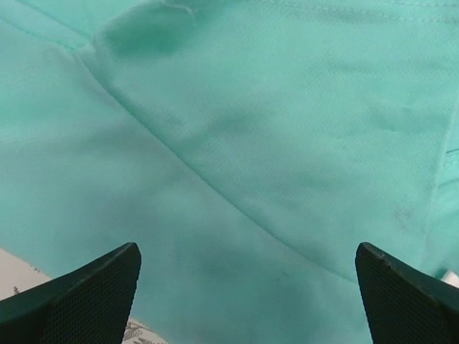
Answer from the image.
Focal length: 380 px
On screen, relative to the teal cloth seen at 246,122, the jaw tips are lower.
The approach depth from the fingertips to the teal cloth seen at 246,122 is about 6.0 centimetres.
